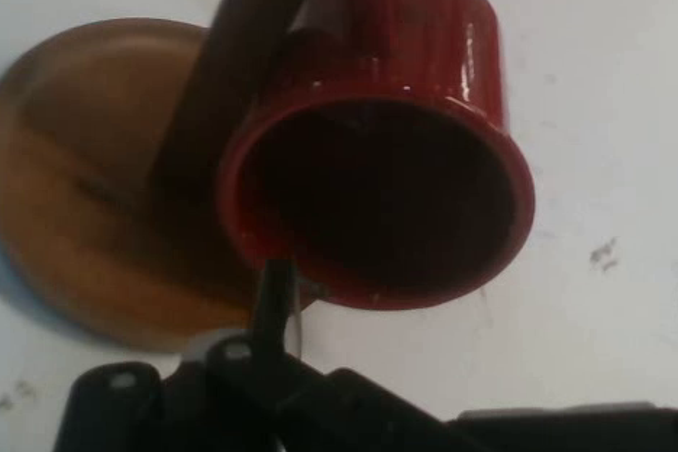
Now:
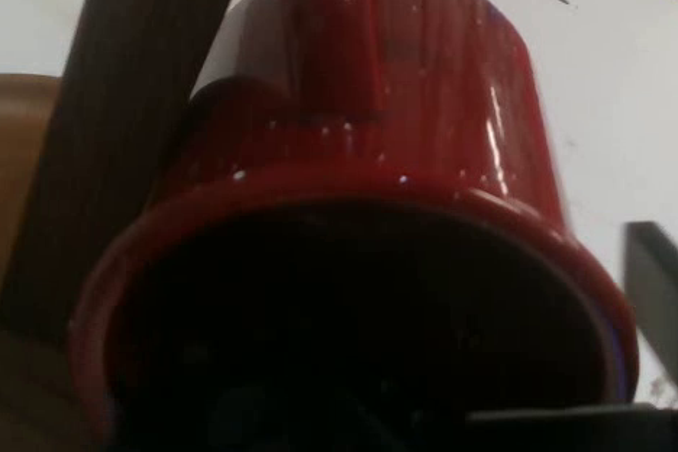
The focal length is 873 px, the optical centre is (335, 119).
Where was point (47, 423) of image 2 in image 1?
[182, 240]
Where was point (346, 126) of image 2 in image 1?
[374, 59]
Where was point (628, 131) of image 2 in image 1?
[598, 70]
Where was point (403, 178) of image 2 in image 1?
[406, 89]
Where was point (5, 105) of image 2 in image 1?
[143, 40]
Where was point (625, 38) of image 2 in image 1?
out of view
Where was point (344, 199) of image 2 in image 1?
[371, 99]
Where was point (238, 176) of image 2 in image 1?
[313, 85]
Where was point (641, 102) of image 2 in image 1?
[613, 47]
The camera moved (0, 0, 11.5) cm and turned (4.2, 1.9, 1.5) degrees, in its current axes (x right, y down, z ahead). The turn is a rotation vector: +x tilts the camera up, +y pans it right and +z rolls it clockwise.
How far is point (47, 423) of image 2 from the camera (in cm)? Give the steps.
In image 1: (182, 240)
Lens distortion: small
With the camera's turn undone = (182, 240) rotated by (-4.2, -1.9, -1.5) degrees = (154, 311)
Disparity in y = 311 − 423 = -112 px
Pixels from centre = 311 − 119 = 192 px
Depth = (focal length × move down − pixels from centre × move ahead) / disparity = (873 × 0 − 192 × 11.5) / (-112) = (0 − 2208) / (-112) = -2208 / (-112) = 19.7 cm
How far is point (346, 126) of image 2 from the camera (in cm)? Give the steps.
In image 1: (374, 59)
Lens distortion: small
With the camera's turn undone = (374, 59) rotated by (-4.2, -1.9, -1.5) degrees = (344, 122)
Disparity in y = 122 − 126 = -4 px, too small to triangulate
Depth ≈ 14.2 cm
